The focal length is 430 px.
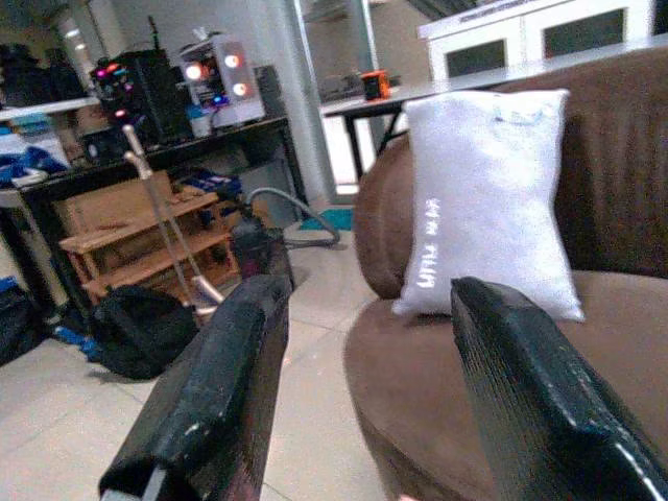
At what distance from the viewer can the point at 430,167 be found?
2.359 ft

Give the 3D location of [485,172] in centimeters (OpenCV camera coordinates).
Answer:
(22.5, -12.1, 65.8)

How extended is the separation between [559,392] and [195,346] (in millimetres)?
56

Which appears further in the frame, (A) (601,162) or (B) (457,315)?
(A) (601,162)

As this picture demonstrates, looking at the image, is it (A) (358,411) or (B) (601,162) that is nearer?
(A) (358,411)

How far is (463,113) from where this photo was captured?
2.321ft

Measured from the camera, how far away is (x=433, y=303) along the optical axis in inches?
25.67

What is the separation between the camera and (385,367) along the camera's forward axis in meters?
0.632

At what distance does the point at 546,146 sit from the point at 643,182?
17.5cm

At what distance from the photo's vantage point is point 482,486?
44.8 centimetres

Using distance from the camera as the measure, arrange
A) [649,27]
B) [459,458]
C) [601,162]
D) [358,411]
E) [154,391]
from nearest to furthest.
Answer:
[154,391], [459,458], [358,411], [601,162], [649,27]

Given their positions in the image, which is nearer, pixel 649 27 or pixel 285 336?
pixel 285 336

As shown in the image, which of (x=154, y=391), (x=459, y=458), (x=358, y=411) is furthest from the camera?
(x=358, y=411)

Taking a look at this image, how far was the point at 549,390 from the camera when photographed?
6.2 centimetres

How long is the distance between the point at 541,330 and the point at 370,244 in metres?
0.740

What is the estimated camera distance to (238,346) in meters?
0.067

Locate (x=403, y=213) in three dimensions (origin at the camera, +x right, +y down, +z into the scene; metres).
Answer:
(0.115, -0.068, 0.777)

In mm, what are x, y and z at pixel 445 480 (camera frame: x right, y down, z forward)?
(118, 259, 480)

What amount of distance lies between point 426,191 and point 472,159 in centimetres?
8.9

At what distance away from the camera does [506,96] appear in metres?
0.704

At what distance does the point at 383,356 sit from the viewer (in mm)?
659

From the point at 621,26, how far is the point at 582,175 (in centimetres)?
91.3
